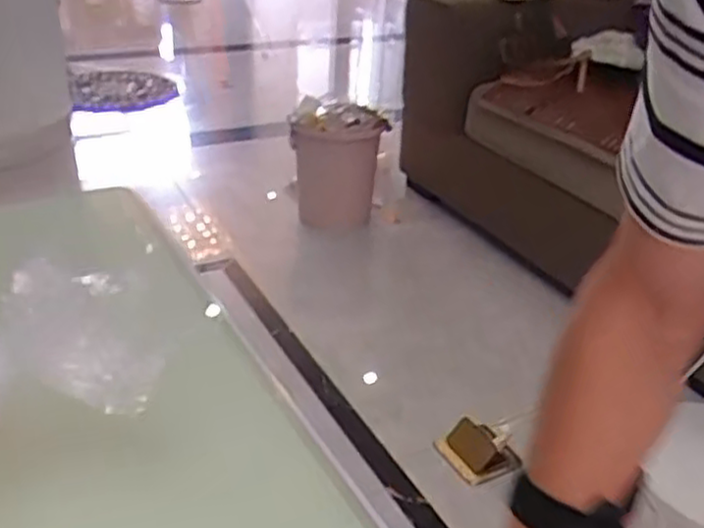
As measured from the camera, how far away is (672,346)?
1.327 feet

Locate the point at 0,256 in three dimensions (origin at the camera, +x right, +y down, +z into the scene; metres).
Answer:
(-0.529, -0.011, 1.124)

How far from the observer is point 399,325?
1496 millimetres

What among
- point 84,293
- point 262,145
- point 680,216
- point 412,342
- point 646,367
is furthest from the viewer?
point 262,145

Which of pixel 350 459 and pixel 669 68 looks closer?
pixel 669 68

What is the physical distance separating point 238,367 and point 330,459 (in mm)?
114

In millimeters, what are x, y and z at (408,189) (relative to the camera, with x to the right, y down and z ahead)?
(171, -223, 2247)

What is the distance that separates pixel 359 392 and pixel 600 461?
1016mm

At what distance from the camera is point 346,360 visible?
1.485 m

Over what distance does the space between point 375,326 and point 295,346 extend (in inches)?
6.51

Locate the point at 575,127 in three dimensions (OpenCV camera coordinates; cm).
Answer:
(47.9, -29.3, 160.1)

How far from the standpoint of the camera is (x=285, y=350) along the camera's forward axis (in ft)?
4.735

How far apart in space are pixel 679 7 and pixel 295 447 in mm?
469

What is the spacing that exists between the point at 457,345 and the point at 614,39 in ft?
3.136

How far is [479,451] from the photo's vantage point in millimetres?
1260

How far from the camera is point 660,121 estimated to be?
0.318m

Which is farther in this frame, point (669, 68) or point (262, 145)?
point (262, 145)

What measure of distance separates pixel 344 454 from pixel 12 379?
793 millimetres

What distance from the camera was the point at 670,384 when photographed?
0.413m

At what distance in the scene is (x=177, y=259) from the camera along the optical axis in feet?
3.395

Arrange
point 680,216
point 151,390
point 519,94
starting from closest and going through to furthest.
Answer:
1. point 680,216
2. point 151,390
3. point 519,94

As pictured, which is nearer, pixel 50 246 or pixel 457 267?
pixel 50 246

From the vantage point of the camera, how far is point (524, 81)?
180.5 cm
